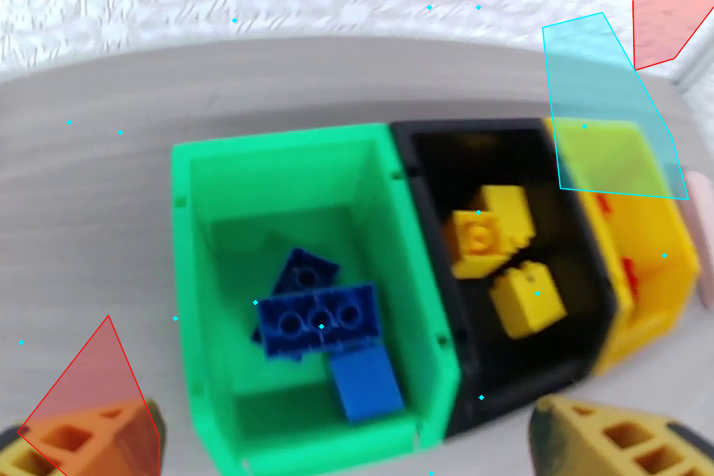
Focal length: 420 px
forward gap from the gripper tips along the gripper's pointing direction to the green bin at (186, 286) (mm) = 90
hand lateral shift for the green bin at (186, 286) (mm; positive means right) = -71
